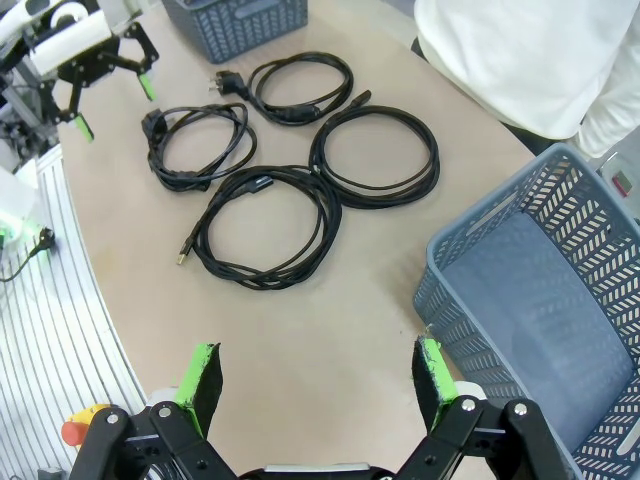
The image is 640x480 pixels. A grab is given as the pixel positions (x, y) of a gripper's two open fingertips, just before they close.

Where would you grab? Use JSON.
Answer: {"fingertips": [[249, 73], [282, 78]]}

